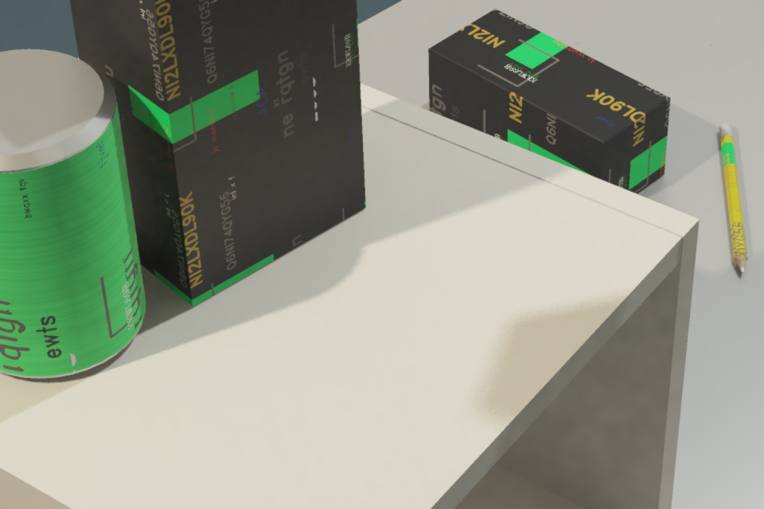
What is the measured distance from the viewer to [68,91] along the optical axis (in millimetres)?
724

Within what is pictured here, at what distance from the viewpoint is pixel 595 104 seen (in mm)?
1142

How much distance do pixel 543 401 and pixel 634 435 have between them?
16.1 cm

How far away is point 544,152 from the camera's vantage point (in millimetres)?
1158

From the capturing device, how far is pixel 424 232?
32.58 inches

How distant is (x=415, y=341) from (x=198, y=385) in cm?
8.7

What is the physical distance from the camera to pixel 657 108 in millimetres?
1140

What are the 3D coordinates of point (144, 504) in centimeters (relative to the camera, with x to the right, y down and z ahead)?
(-8.6, 9.1, 71.5)

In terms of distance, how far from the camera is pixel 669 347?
0.863 meters

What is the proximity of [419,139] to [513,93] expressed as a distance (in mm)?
286

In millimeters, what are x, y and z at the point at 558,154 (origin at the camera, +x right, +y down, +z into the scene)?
(103, -58, 1149)

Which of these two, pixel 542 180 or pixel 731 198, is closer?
pixel 542 180

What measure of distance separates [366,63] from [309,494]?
23.79 inches

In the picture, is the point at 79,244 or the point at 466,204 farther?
the point at 466,204

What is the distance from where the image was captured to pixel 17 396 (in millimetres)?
760

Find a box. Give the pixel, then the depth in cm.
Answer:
(550, 100), 114.6 cm

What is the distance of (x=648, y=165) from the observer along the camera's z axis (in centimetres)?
116.3

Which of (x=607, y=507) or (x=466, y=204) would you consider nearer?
(x=466, y=204)
